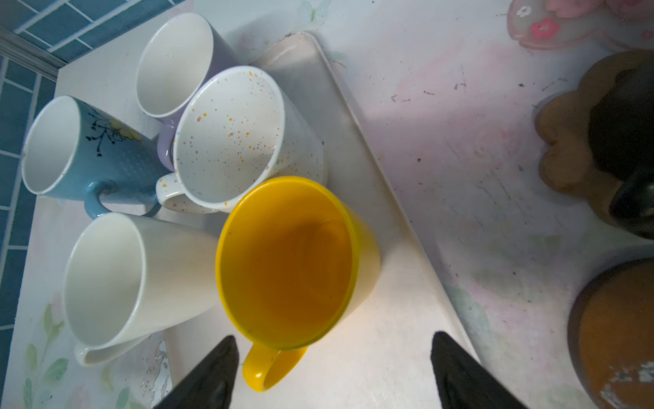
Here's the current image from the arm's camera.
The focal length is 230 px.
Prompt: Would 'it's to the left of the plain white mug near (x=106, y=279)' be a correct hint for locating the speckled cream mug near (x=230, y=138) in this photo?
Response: No

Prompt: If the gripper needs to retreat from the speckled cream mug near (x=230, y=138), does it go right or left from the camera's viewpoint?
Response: Right

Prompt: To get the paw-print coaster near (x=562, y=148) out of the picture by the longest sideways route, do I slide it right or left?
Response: Left

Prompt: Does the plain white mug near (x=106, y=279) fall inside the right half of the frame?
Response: No

